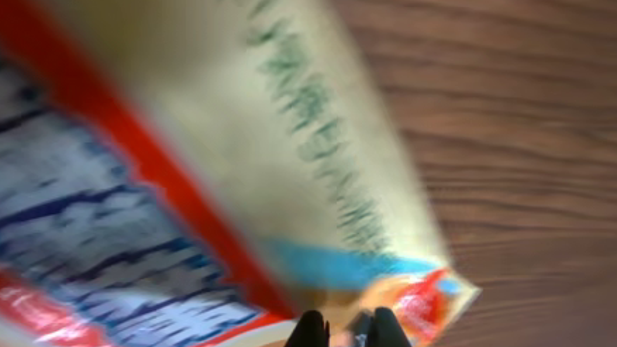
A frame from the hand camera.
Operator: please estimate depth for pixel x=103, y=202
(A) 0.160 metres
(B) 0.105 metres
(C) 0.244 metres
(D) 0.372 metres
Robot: B
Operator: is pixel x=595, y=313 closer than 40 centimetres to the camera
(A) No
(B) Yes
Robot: B
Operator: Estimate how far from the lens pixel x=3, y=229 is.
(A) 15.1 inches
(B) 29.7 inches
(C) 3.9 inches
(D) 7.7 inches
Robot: C
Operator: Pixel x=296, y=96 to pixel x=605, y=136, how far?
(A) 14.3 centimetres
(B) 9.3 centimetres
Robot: A
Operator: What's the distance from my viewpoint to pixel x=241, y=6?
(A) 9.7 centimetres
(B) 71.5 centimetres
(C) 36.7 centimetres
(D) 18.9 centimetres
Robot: A
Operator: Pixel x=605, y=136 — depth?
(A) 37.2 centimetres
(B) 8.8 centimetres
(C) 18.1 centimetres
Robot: C
